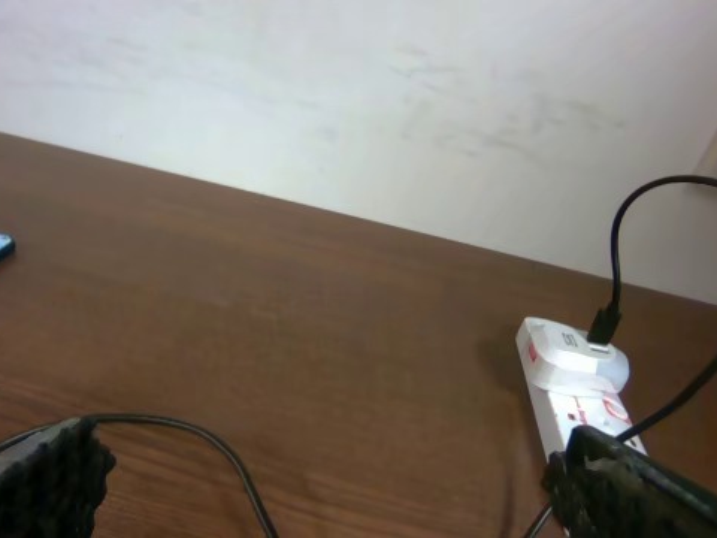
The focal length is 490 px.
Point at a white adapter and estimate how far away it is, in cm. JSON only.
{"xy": [575, 371], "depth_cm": 35.2}
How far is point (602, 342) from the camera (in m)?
0.364
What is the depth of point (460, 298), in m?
0.504
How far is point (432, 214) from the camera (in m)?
0.616
